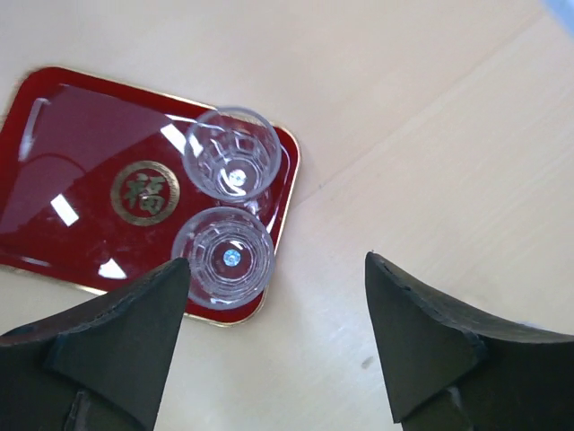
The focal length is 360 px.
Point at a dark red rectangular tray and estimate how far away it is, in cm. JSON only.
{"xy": [81, 134], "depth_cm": 29.4}
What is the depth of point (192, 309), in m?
0.275
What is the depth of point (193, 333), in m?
0.280
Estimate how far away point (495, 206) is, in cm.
31.5
